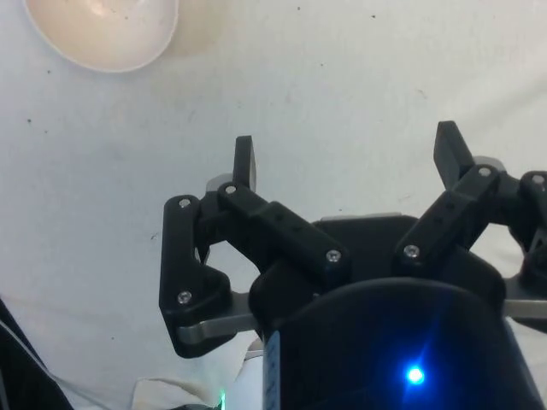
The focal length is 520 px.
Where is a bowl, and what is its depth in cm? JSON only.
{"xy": [103, 29], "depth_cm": 45.7}
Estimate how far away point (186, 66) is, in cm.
49.4
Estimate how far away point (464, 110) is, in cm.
52.9
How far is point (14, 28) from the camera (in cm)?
46.8
